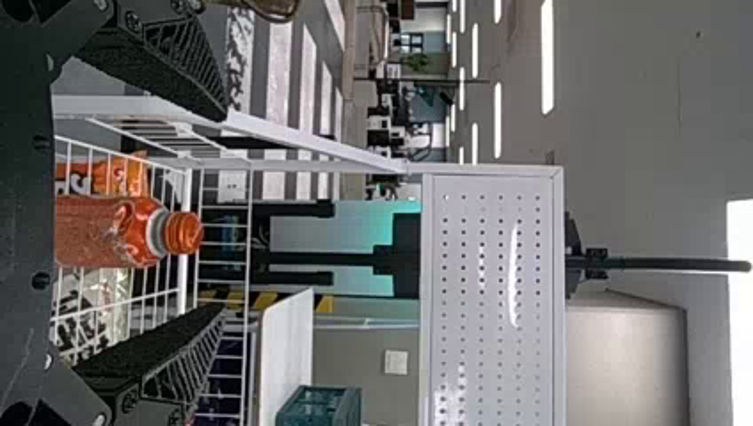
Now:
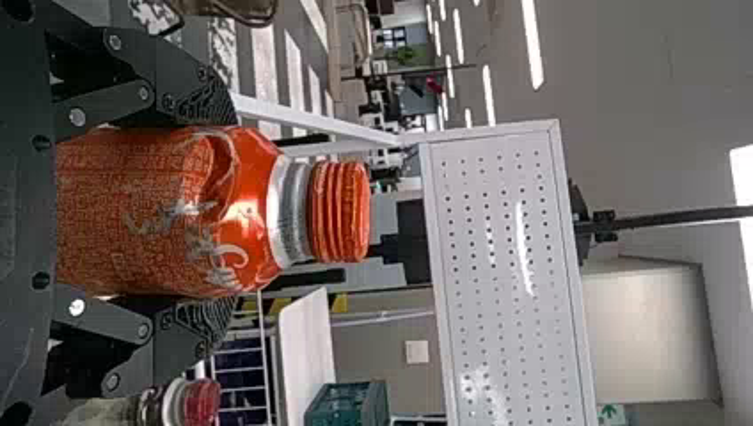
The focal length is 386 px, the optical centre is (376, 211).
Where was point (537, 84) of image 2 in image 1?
[546, 109]
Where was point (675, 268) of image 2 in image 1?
[661, 310]
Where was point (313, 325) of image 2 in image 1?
[296, 326]
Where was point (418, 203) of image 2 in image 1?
[416, 218]
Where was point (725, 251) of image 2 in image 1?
[711, 300]
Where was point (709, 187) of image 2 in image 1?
[704, 237]
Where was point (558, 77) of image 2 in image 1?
[569, 106]
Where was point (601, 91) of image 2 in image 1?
[608, 125]
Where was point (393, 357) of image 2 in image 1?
[371, 365]
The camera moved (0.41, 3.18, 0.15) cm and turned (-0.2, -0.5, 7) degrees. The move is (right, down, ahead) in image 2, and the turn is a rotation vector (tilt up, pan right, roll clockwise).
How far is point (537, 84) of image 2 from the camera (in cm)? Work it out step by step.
Match in image 1: (546, 109)
Lens distortion: small
Without the rotation = (546, 109) rotated by (0.2, 0.5, -7) degrees = (536, 87)
Shift in y = 87 - 84 = 3 px, too small to triangulate
Depth by eye ≈ 392.7 cm
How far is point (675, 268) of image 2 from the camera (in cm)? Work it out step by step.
Match in image 1: (661, 310)
Lens distortion: small
Without the rotation = (661, 310) rotated by (0.2, 0.5, -7) degrees = (676, 273)
Shift in y = 273 - 268 = 5 px, too small to triangulate
Depth by eye ≈ 199.1 cm
